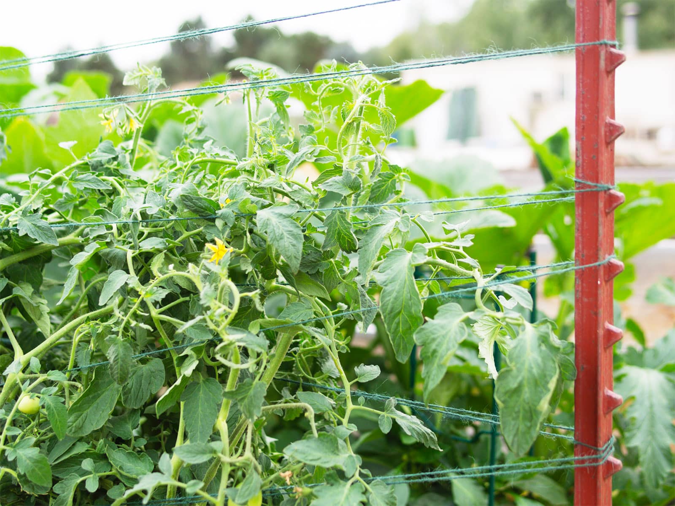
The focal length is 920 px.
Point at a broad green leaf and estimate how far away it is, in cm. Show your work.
Pixel: (526, 387)
Edge pixels: (516, 453), (535, 327)
Size in the image = √((535 − 516)² + (453 − 327)²) = 127 px
True size ≈ 11.0 cm
Distance from the camera = focal length × true size ÷ size in the image = 920 × 11.0 ÷ 127 = 79.7 cm
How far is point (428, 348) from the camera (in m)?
0.799
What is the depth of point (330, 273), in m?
0.911
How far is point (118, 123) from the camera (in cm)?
104.2
